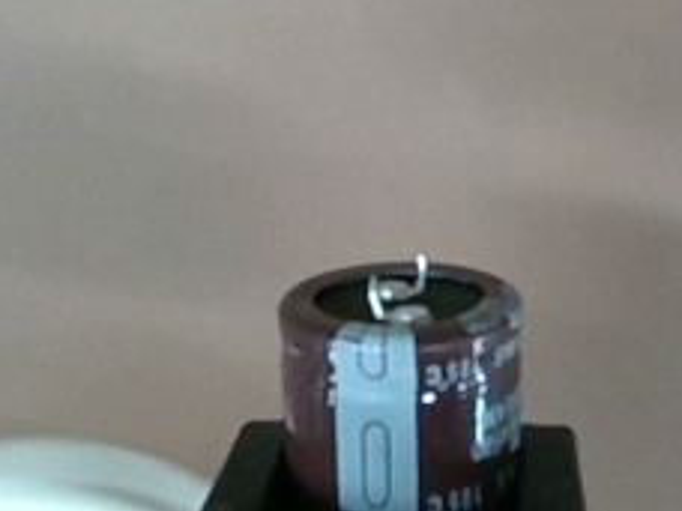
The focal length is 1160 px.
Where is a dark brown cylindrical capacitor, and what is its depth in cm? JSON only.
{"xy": [396, 351], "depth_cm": 13.1}
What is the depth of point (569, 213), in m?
0.247
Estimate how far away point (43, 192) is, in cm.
24.8
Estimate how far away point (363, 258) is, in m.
0.249
